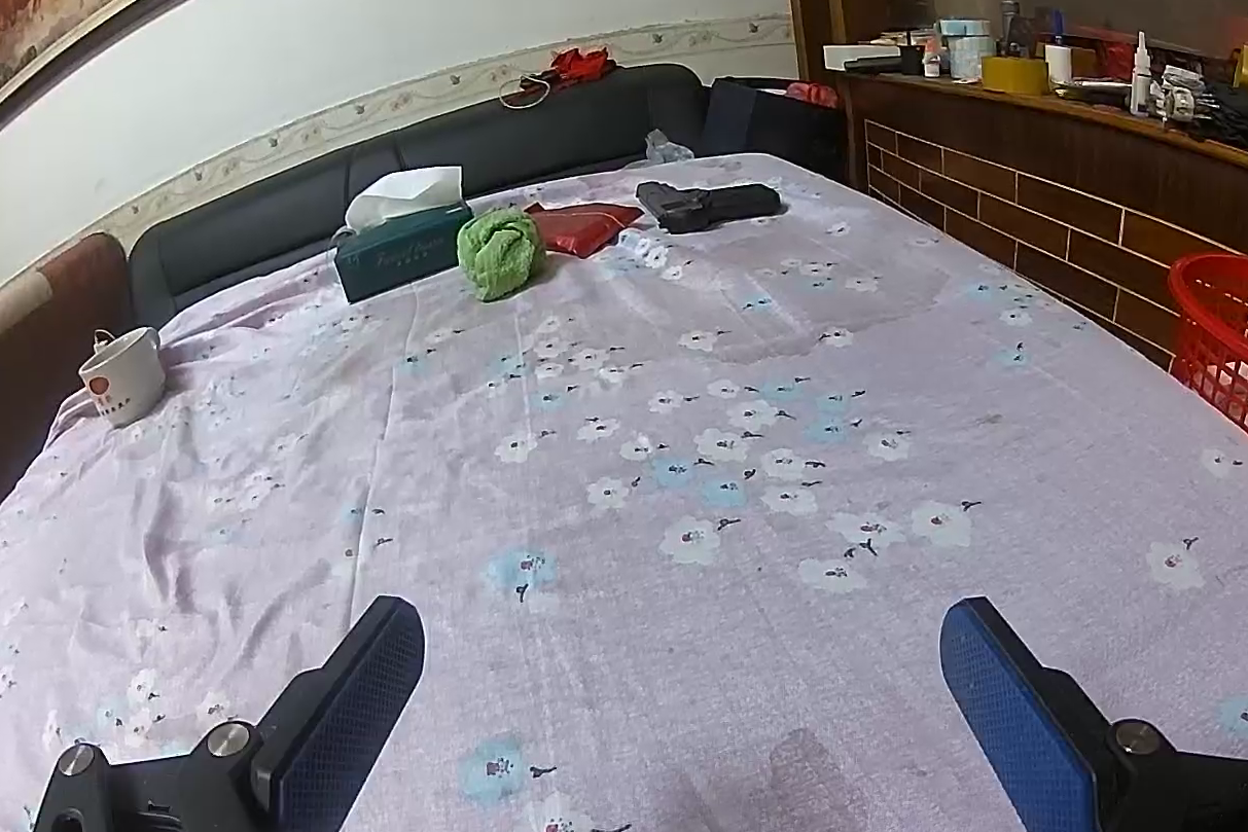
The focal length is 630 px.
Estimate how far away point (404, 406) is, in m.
0.355
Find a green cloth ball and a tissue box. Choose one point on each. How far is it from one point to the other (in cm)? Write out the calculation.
Green cloth ball: pixel (501, 249), depth ≈ 47.0 cm
Tissue box: pixel (404, 249), depth ≈ 54.4 cm
Difference across the image ≈ 12.5 cm
Depth difference = 54.4 − 47.0 = 7.4 cm
Straight-line distance = √(difference across the image² + depth difference²) = √(12.5² + 7.4²) = 14.5 cm
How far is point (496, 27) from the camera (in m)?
1.492
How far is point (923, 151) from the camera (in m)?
1.019
